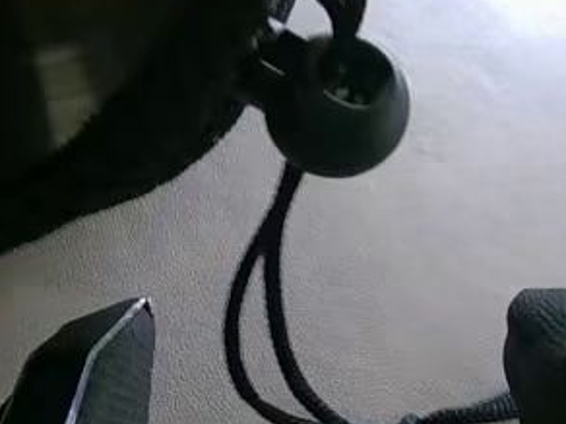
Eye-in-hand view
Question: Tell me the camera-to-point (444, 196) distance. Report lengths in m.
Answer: 0.174

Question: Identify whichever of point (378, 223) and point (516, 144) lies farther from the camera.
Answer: point (516, 144)

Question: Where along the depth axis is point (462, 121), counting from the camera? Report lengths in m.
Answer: 0.193

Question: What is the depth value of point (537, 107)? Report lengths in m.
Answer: 0.204

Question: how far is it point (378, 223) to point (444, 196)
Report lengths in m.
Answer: 0.021

